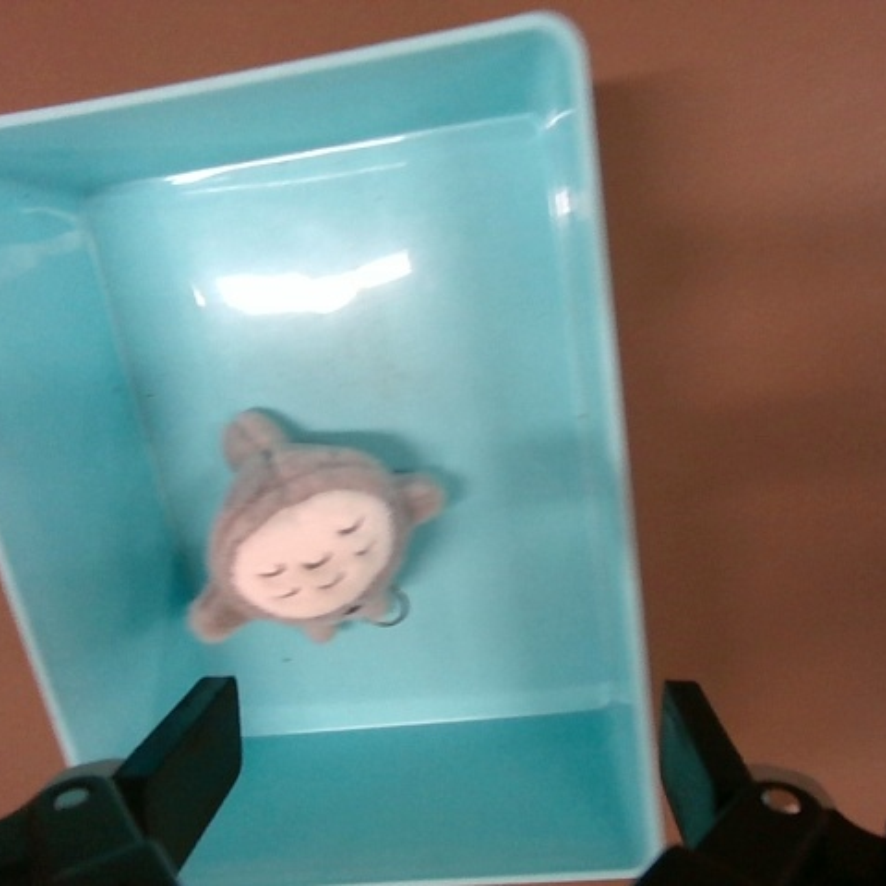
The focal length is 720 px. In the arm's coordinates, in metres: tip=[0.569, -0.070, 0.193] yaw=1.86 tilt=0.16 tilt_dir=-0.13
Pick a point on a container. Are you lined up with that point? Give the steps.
Container: at (615, 462)
Spot straight below the gripper: (499, 484)
Offset right in the picture ≈ 0.046 m
Offset up in the picture ≈ 0.036 m
Picture right, in the arm's axes = (cos(yaw), sin(yaw)) = (cos(1.86), sin(1.86)) = (-0.285, 0.958)
Picture up, in the arm's axes = (-sin(yaw), cos(yaw)) = (-0.958, -0.285)
Move = offset right × picture right + offset up × picture up = 0.046 × (-0.285, 0.958) + 0.036 × (-0.958, -0.285) = (-0.048, 0.034) m
Goal = tip + move = (0.569, -0.070) + (-0.048, 0.034) = (0.521, -0.036) m
Distance to move = √((-0.048)² + 0.034²) = 0.059 m
Lined up (within 0.02 m)? 0.059 ≥ 0.02, so no
